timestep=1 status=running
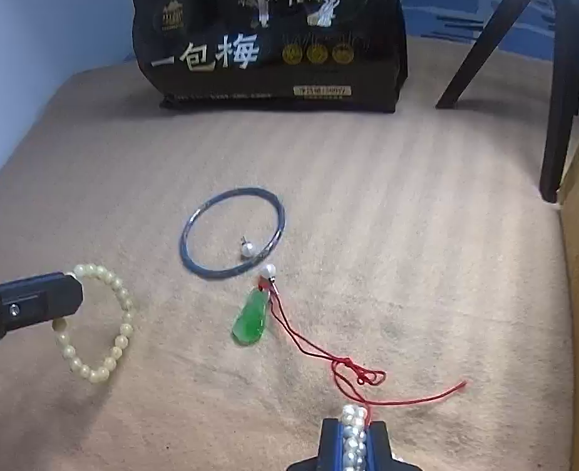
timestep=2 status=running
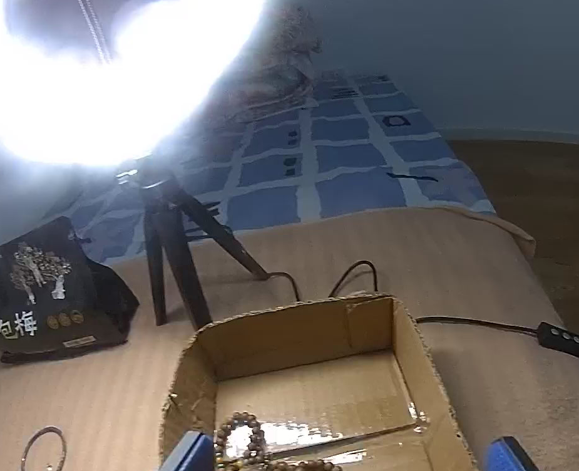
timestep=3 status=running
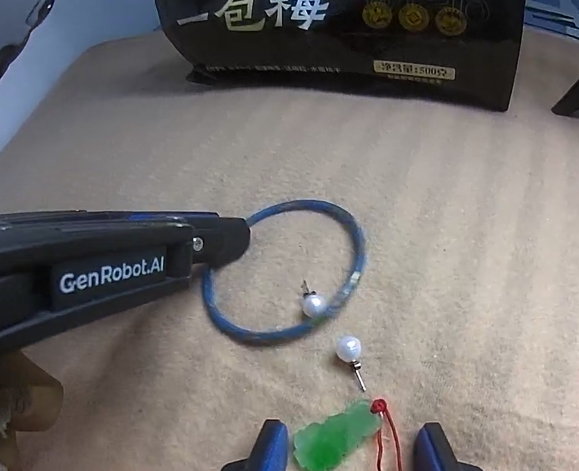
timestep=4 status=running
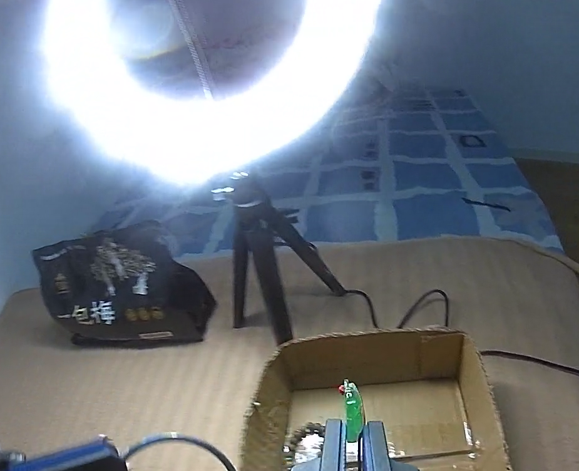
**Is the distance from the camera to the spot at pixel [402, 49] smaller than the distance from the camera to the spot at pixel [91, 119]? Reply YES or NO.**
NO.

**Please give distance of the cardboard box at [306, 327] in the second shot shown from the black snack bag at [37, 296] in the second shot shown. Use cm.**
Approximately 31.2 centimetres.

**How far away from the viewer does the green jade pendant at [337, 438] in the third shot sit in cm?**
Approximately 10.9 centimetres.

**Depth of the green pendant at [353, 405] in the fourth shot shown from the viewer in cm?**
Approximately 12.1 centimetres.

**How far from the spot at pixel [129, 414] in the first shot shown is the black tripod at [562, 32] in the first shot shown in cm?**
Approximately 33.3 centimetres.

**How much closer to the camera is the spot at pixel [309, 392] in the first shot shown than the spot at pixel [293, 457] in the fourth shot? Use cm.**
10.6 centimetres.

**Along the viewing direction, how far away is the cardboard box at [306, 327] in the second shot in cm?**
Approximately 29.0 centimetres.

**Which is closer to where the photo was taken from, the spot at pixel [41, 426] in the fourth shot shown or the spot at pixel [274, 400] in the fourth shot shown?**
The spot at pixel [274, 400] in the fourth shot shown.

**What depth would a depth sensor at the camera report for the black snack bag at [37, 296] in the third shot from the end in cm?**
Approximately 36.7 centimetres.

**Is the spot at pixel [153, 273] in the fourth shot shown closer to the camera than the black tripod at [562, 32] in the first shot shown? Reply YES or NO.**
NO.

